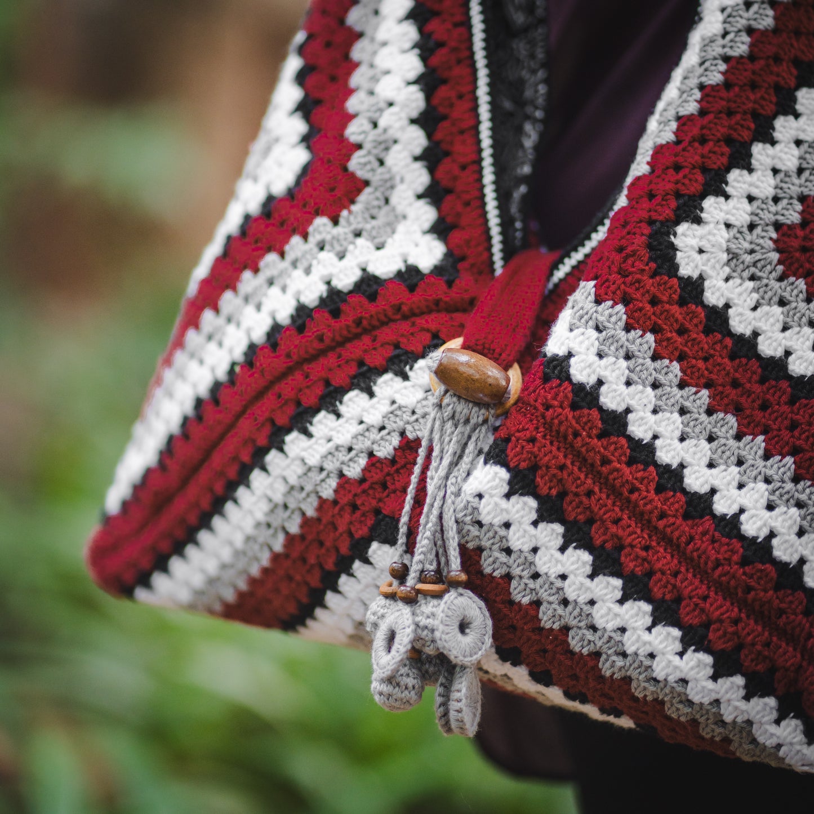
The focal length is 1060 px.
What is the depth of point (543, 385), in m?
0.482
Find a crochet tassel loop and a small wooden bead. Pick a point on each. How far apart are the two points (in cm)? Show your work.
Crochet tassel loop: at (434, 572), depth ≈ 48.7 cm
Small wooden bead: at (472, 376), depth ≈ 47.8 cm
Offset in the image plane ≈ 9.1 cm
Depth offset = 48.7 - 47.8 = 0.9 cm
Distance = √(offset in the image plane² + depth offset²) = √(9.1² + 0.9²) = 9.1 cm
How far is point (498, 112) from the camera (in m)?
0.547
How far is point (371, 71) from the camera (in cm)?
54.3
